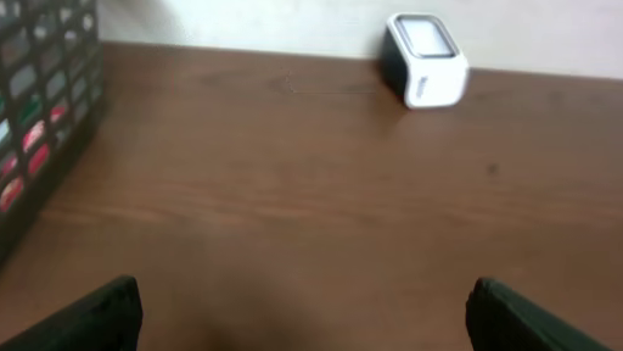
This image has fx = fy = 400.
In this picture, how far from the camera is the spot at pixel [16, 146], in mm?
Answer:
280
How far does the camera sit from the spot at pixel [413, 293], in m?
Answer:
0.316
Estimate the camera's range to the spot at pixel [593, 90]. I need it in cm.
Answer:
66.6
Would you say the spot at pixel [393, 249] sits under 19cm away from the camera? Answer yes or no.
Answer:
No.
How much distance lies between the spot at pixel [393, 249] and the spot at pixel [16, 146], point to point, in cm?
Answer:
30.6
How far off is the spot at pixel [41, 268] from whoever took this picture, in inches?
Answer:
11.2
